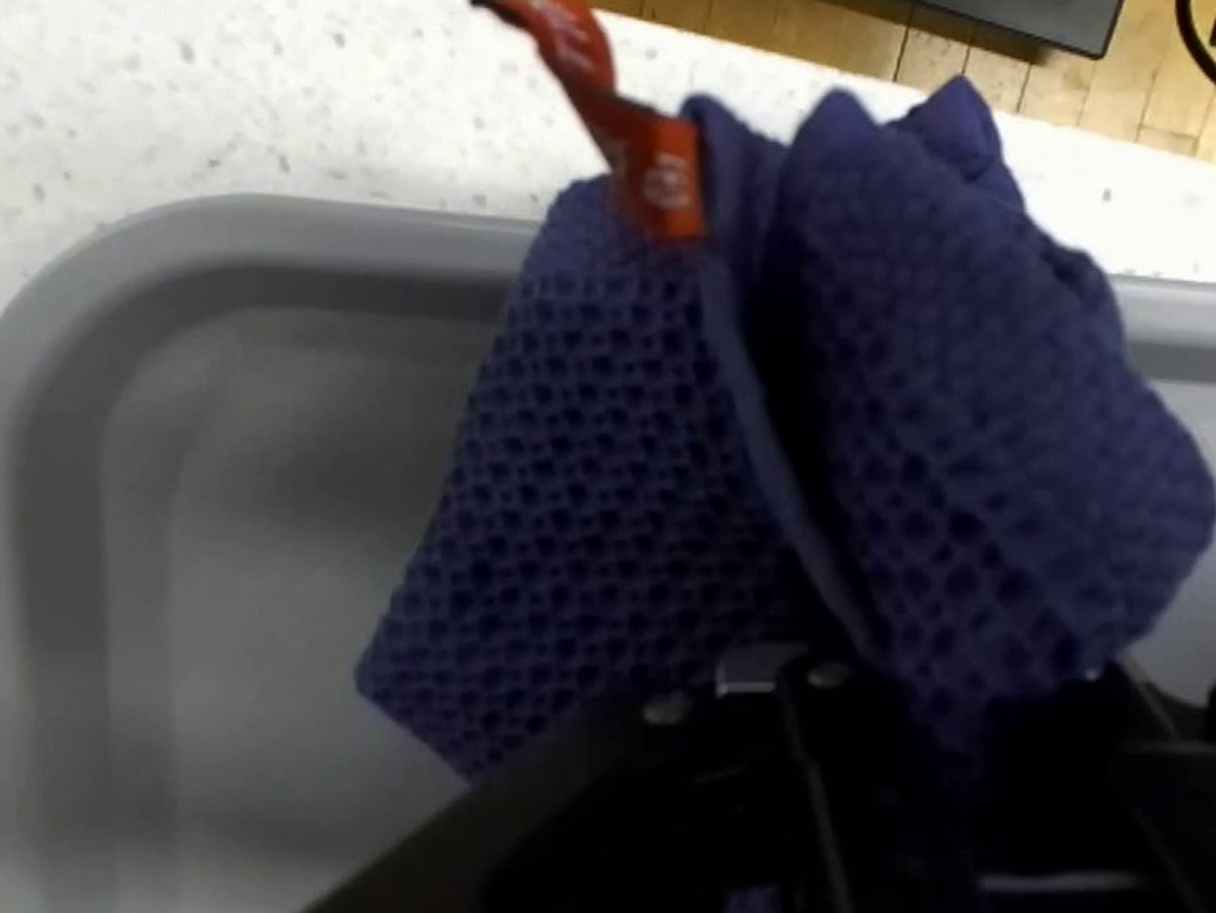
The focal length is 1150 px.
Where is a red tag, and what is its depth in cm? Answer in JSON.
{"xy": [645, 139], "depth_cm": 14.2}
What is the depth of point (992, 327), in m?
0.126
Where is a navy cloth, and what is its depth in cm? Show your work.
Position in the image: (820, 436)
Edge pixels: (462, 425), (1188, 435)
Size in pixels = √((1188 - 462)² + (435 - 425)²) = 726 px
Physical size ≈ 8.9 cm
Distance from the camera = focal length × physical size / size in pixels = 1150 × 8.9 / 726 = 14.1 cm
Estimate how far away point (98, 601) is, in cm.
22.6
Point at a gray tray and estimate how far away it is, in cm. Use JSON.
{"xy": [223, 368], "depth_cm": 21.7}
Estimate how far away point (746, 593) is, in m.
0.146
